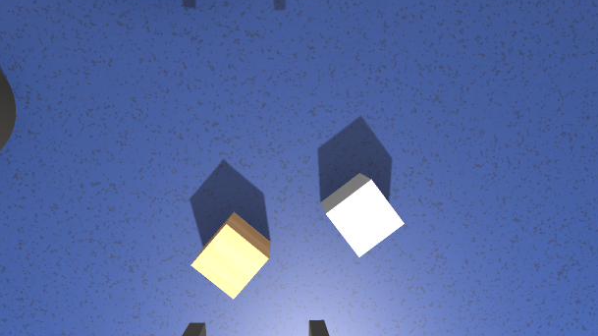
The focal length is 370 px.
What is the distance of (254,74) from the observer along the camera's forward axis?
0.283m

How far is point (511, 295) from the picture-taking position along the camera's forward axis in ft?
1.017

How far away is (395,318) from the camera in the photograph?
308 mm

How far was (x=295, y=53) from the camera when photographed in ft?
0.928

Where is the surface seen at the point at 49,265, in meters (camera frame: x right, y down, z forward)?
(-0.198, 0.077, 0.292)

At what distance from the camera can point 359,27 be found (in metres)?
0.283

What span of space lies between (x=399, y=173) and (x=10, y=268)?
1.041 feet

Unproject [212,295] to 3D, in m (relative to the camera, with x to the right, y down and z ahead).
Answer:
(-0.070, 0.104, 0.300)

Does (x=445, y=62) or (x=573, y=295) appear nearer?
(x=445, y=62)

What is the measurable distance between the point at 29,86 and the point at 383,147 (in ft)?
0.899

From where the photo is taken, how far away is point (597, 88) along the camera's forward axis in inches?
11.62

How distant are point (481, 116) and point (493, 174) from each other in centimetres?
4.8

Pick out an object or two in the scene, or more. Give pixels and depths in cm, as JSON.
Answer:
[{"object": "cube", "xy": [361, 213], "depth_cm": 25.7}]

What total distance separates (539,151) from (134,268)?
33.9 centimetres

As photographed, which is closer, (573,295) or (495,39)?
(495,39)

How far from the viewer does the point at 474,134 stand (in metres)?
0.295

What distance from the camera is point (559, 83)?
0.963ft
